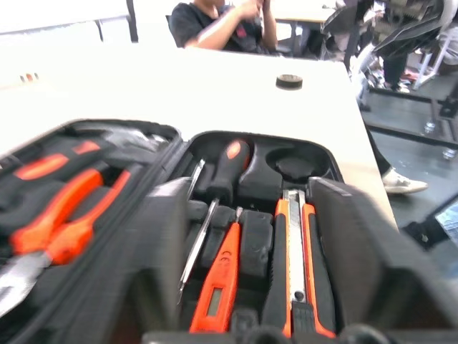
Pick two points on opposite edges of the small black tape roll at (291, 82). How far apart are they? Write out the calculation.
Physical size ≈ 4.7 cm
Endpoints: (276, 82), (302, 82)
Size in pixels = 302 - 276 = 26 px
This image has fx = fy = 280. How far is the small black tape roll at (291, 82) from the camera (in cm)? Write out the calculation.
Distance = focal length · physical size / size in pixels = 280 · 4.7 / 26 = 50.6 cm
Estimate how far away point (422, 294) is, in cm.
6.4
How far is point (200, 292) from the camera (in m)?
0.157
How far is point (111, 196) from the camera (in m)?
0.207
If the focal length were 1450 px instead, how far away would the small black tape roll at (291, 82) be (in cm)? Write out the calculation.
Distance = focal length · physical size / size in pixels = 1450 · 4.7 / 26 = 262.1 cm
